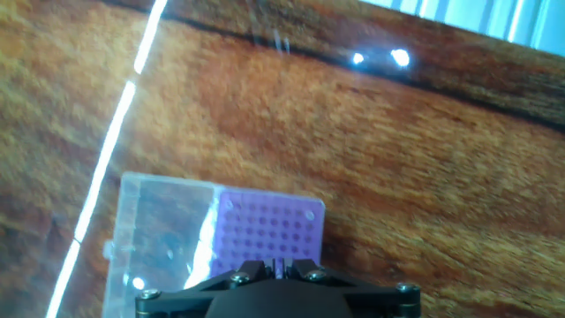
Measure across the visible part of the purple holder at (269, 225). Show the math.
Real span ≈ 8.0 cm
Edge pixels: (215, 230), (320, 241)
Apparent span = √((320 - 215)² + (241 - 230)²) = 106 px
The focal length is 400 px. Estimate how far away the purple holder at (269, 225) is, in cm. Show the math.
Distance from the camera = focal length × real span / apparent span = 400 × 8.0 / 106 = 30.2 cm
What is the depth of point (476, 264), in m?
0.332
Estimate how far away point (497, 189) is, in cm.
33.6
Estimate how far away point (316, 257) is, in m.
0.296
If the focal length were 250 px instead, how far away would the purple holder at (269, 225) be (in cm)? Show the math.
Distance from the camera = focal length × real span / apparent span = 250 × 8.0 / 106 = 18.9 cm
